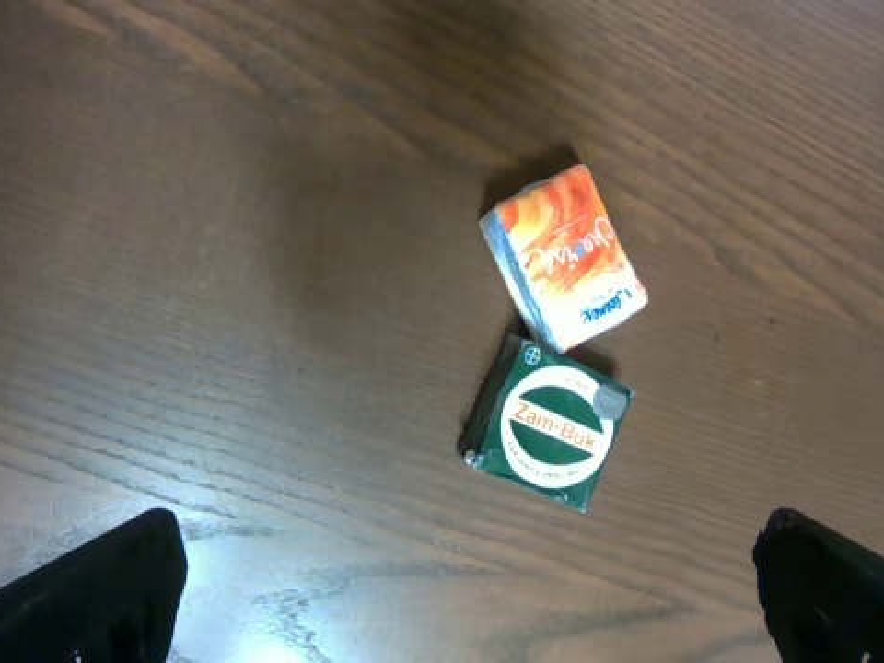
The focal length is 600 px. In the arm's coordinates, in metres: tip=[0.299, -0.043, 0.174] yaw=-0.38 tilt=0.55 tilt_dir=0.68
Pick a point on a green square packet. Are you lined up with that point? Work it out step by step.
Green square packet: pixel (547, 413)
Spot straight below the gripper: (344, 414)
Error right in the image ≈ 0.088 m
Error up in the image ≈ 0.002 m
Image right, in the arm's axes = (cos(yaw), sin(yaw)) = (cos(-0.38), sin(-0.38)) = (0.929, -0.371)
Image up, in the arm's axes = (-sin(yaw), cos(yaw)) = (0.371, 0.929)
Move = error right × image right + error up × image up = 0.088 × (0.929, -0.371) + 0.002 × (0.371, 0.929) = (0.082, -0.031) m
Goal = tip + move = (0.299, -0.043) + (0.082, -0.031) = (0.381, -0.074) m
Length of the move = √(0.082² + (-0.031)²) = 0.088 m
Lined up (within 0.02 m)? 0.088 ≥ 0.02, so no
